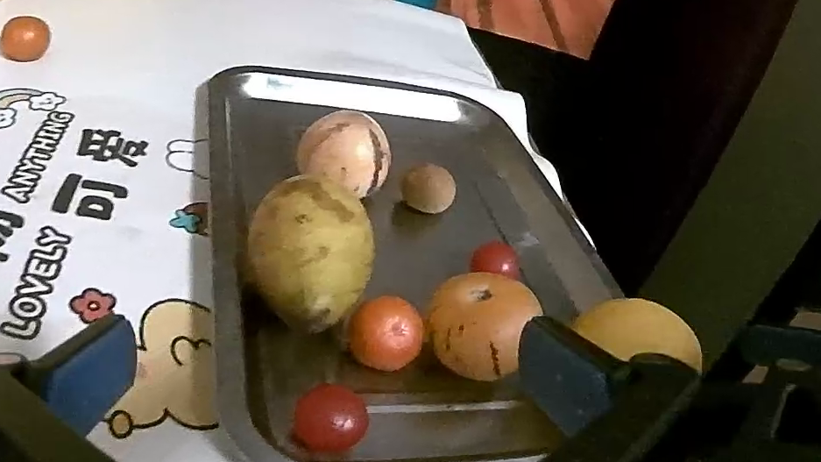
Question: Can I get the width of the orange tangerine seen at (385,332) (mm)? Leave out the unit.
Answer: 30

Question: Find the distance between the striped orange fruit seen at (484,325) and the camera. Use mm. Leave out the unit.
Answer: 232

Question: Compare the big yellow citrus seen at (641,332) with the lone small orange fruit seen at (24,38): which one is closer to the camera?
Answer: big yellow citrus

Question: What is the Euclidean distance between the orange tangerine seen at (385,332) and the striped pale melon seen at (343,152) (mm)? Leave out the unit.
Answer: 110

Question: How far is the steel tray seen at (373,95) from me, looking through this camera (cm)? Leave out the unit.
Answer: 43.9

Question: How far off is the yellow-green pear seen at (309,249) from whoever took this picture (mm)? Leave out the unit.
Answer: 235

